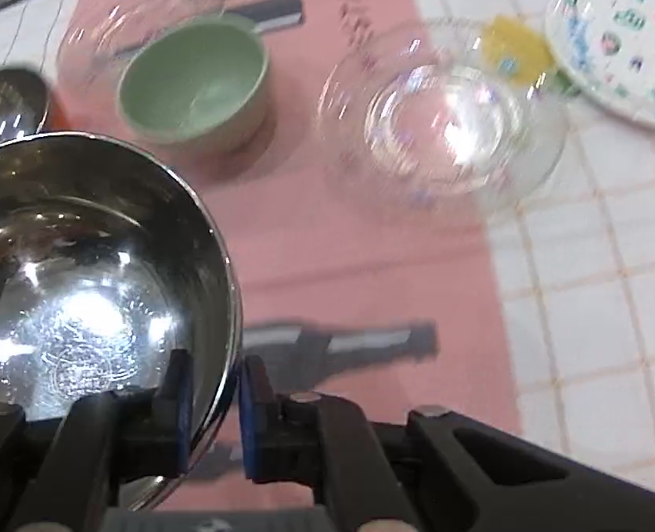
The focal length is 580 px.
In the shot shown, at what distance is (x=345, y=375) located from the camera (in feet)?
0.967

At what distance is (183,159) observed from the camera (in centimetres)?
37.4

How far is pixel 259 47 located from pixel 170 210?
207mm

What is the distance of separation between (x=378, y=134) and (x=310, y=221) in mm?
70

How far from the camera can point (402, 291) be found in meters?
0.309

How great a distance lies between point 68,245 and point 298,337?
154 mm

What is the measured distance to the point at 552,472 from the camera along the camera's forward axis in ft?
0.244

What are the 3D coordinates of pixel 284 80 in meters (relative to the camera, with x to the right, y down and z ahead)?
(-0.027, -0.126, 0.387)

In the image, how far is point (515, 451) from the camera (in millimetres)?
81

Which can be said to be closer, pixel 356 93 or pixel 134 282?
pixel 134 282

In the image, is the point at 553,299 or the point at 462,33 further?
the point at 462,33

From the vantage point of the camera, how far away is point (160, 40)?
1.165 ft

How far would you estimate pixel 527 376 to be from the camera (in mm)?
277

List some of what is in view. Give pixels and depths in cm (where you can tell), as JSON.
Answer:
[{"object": "shallow glass dish", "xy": [447, 117]}, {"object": "patterned white plate", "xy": [642, 55], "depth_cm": 33.4}]

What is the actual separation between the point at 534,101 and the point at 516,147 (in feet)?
0.124

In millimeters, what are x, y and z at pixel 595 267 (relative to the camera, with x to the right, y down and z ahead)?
(145, 3, 292)

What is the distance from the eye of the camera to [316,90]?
37.7 cm
